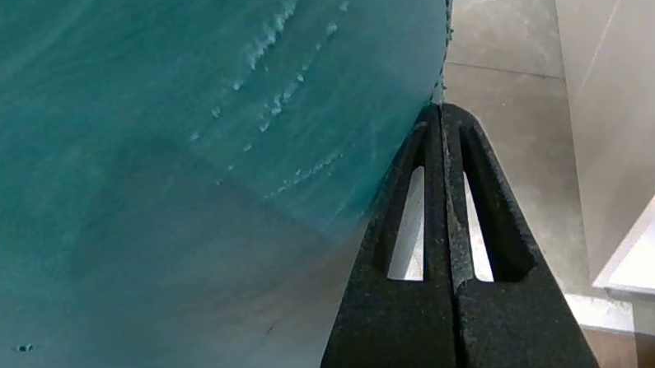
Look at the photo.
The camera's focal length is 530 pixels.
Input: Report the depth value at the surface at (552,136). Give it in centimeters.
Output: 107.3
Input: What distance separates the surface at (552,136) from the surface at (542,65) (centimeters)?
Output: 23.9
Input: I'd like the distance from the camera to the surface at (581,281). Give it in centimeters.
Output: 86.7
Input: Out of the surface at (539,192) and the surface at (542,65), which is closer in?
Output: surface at (539,192)
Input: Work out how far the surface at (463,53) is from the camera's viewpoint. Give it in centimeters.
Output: 125.4
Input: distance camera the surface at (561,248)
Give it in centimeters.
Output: 90.5
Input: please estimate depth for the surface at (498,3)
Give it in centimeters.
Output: 138.7
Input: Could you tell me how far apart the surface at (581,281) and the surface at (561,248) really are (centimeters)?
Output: 6.6
